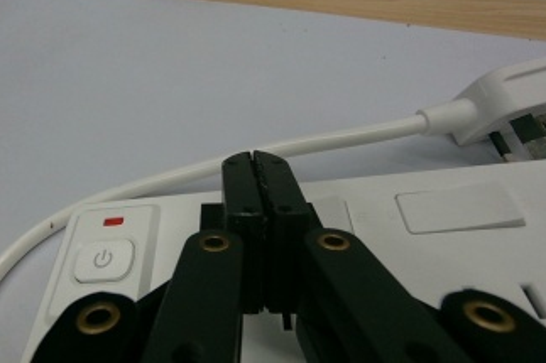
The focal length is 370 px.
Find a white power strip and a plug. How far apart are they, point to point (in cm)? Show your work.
White power strip: at (467, 227), depth ≈ 9.8 cm
Plug: at (533, 86), depth ≈ 11.9 cm
Offset in the image plane ≈ 5.5 cm
Depth offset = 11.9 − 9.8 = 2.1 cm
Distance = √(offset in the image plane² + depth offset²) = √(5.5² + 2.1²) = 5.9 cm
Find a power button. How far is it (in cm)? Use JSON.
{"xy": [105, 257], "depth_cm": 10.9}
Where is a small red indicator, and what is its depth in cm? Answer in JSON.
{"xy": [115, 222], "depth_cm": 11.8}
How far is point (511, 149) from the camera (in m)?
0.132
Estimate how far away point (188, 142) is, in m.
0.178
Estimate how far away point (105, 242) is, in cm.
11.3
